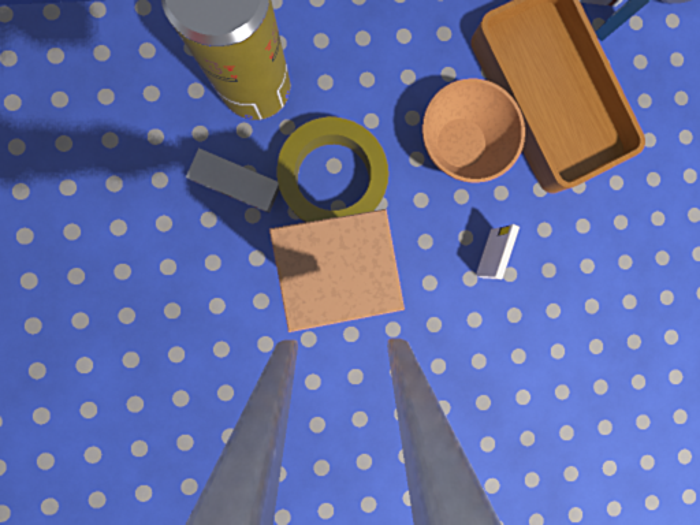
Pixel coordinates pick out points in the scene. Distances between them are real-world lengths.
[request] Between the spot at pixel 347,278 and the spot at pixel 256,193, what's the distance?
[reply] roughly 0.19 metres
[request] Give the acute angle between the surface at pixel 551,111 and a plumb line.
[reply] roughly 90 deg
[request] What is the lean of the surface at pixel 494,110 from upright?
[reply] roughly 38 deg
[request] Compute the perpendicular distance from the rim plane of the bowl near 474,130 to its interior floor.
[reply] roughly 0.03 metres
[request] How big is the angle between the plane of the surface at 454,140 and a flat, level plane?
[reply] roughly 0 deg
